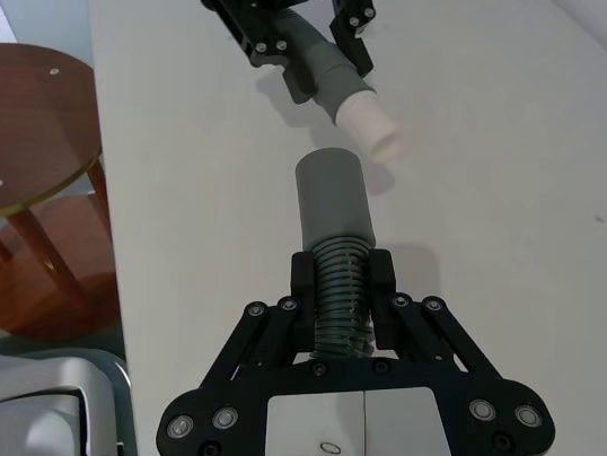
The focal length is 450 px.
1. I'm trying to figure out how much farther back the spot at (10, 349) is than the spot at (88, 378). Any idea? Tell me briefly.
Something like 12.8 in.
2. From where this photo was taken, how far away is the spot at (174, 57)? Tell me briefly.
Looks like 16.3 in.
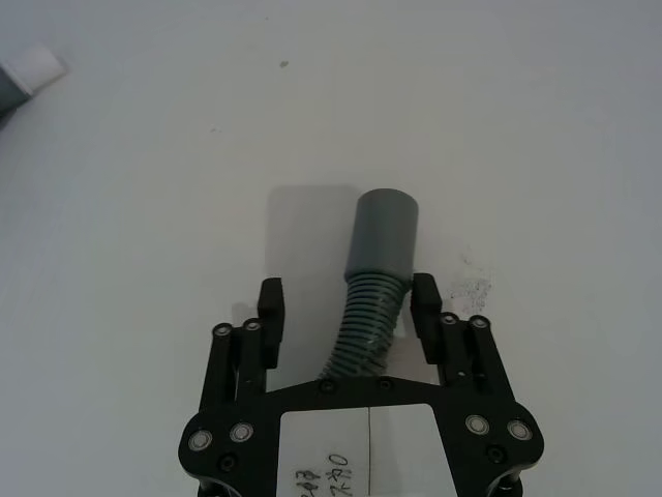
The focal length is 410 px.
3. I'm trying to figure out how much farther back the spot at (129, 224) is than the spot at (516, 251). Any idea? Tell me briefly.
Something like 1.5 in.
4. From where this photo was taken, how far away is the spot at (109, 469)? Tell me briefly.
Looks like 7.5 in.
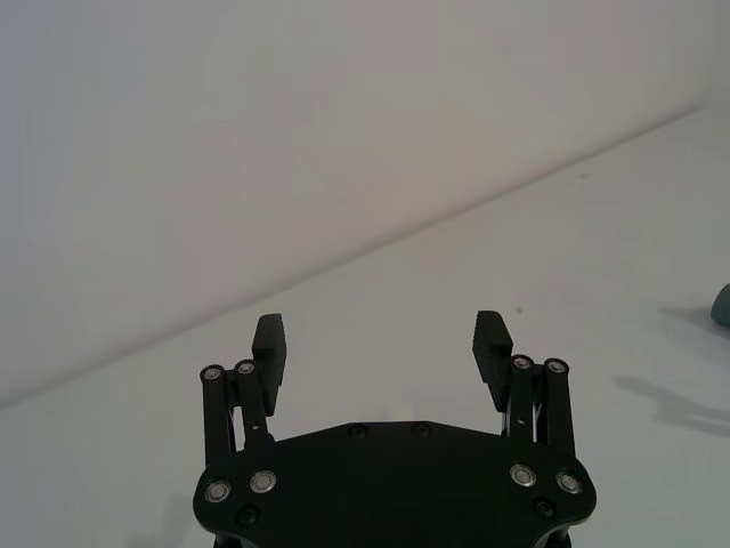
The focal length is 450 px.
5. I'm trying to figure out how much farther back the spot at (592, 82) is than the spot at (343, 515). Any idea? Tell me briefly.
Something like 16.4 in.
6. From where this photo was taken, how far away is the spot at (446, 94)? Tell me briefly.
Looks like 16.5 in.
